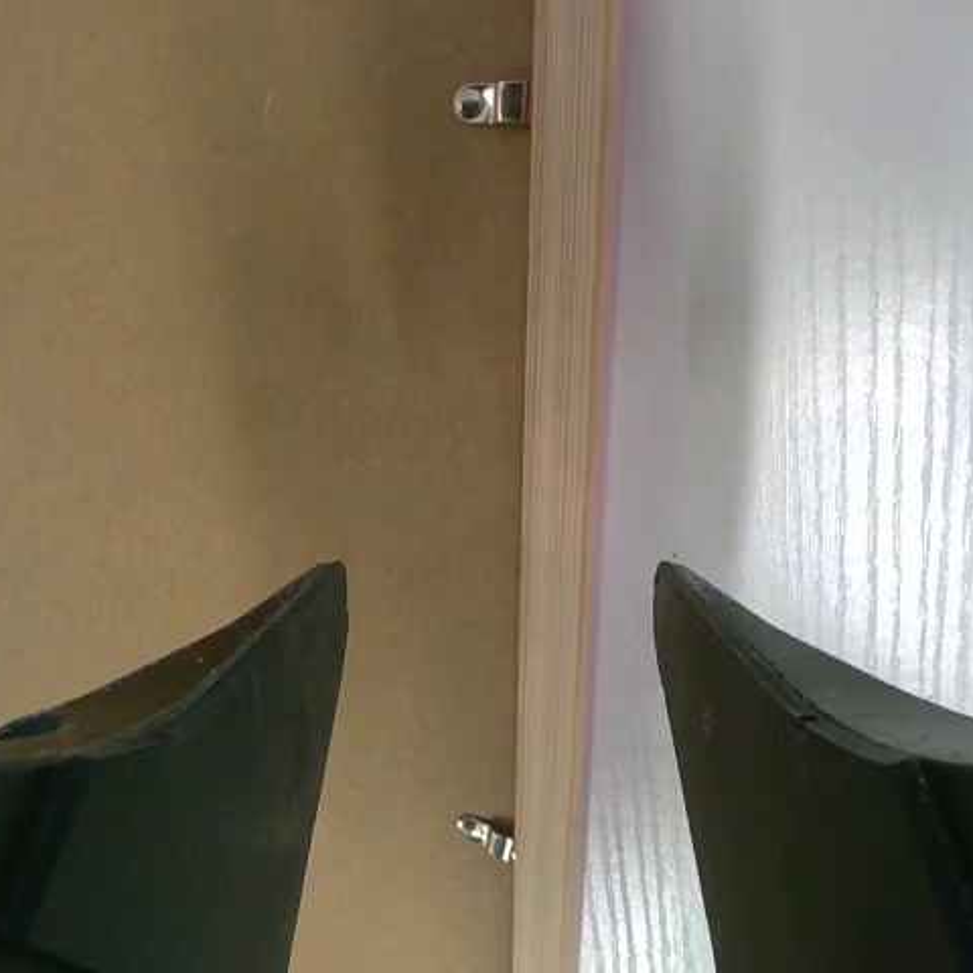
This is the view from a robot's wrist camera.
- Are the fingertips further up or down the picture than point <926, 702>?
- up
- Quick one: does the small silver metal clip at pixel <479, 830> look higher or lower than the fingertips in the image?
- lower
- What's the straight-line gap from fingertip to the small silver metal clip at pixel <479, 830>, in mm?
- 106 mm
